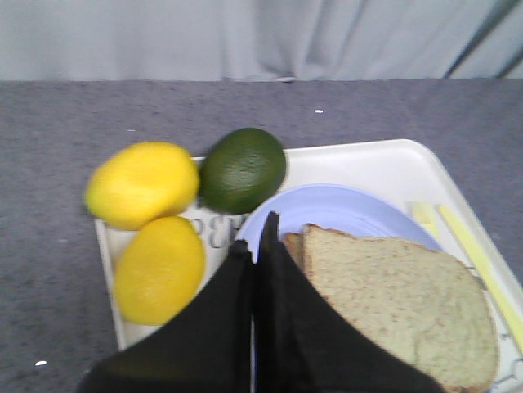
Ranking the plate and the bread at (x=407, y=295) by depth, the farther comes out as the plate.
Looking through the camera, the green fruit is about 32.2 cm away.
The image puts the white tray at a depth of 46.9 cm.
In reality, the green fruit is 7.2 cm wide.
